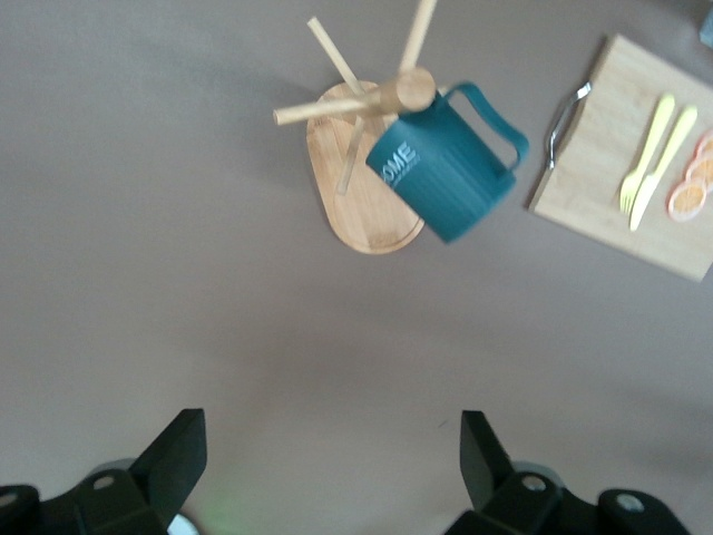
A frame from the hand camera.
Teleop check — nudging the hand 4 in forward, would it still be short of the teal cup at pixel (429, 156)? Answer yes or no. Yes.
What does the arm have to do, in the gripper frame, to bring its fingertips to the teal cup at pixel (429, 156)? Right: 2.4 in, up: 5.2 in, forward: 6.4 in.
